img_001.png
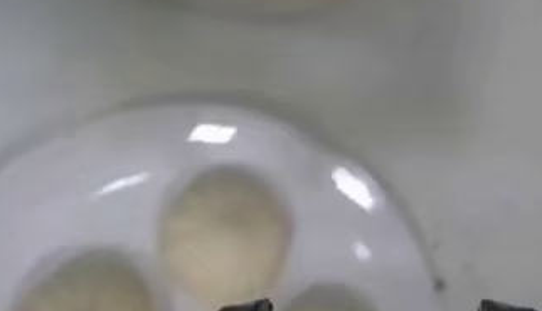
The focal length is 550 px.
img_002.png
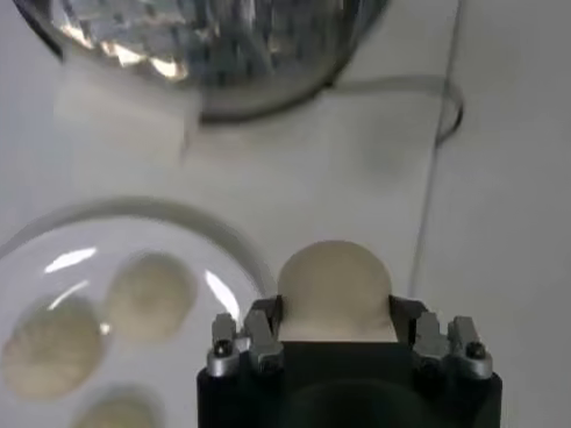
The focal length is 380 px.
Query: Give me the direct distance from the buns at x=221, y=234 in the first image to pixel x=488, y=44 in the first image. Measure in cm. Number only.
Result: 24.2
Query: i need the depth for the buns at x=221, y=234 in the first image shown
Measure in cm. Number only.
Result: 34.9
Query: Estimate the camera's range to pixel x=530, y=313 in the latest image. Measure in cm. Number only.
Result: 59.1
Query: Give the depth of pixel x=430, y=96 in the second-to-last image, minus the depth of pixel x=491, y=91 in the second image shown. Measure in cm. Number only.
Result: -15.7
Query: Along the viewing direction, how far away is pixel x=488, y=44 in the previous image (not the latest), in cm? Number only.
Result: 40.2
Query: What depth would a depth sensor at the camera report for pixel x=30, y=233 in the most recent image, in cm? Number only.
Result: 44.4
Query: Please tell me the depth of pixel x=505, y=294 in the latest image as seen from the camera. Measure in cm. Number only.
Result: 58.8
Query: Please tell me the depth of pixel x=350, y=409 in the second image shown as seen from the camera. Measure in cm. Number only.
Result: 12.1
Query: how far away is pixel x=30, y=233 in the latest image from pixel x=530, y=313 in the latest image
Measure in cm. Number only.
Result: 71.5
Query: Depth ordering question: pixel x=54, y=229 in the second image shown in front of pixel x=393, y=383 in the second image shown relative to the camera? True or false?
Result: False
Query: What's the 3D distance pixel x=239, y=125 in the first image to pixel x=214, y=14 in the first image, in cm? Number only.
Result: 8.0
